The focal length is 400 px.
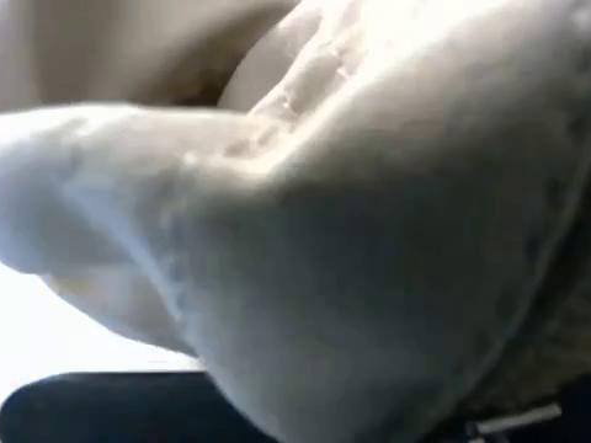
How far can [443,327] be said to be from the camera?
5.7 cm

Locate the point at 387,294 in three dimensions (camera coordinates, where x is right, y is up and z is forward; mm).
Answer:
(13, -11, 57)

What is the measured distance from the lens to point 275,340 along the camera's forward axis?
61 millimetres

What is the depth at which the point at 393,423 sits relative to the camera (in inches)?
2.39

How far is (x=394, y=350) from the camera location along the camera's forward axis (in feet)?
0.19

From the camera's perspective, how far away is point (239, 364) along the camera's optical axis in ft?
0.21

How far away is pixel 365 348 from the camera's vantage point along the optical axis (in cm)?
5.9

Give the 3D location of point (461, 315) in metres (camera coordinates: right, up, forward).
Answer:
(0.025, -0.014, 0.057)

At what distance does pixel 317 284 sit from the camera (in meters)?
0.06

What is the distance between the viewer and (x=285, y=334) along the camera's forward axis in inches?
2.38

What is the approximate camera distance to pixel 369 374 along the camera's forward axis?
6.0 centimetres

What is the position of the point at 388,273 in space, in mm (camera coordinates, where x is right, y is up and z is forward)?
(13, -7, 56)
